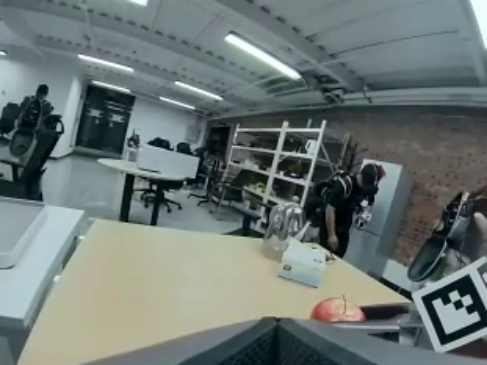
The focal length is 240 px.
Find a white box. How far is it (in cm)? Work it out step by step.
Pixel: (303, 263)
Opposite edges: (282, 256), (324, 268)
Apparent span = √((324 - 282)² + (268 - 256)²) = 44 px
Real span ≈ 13.2 cm
Distance = focal length × real span / apparent span = 240 × 13.2 / 44 = 72.0 cm
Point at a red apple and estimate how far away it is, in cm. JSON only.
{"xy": [337, 309], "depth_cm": 29.7}
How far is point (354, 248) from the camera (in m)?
2.787
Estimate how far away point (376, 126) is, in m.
3.368
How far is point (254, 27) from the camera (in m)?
2.544
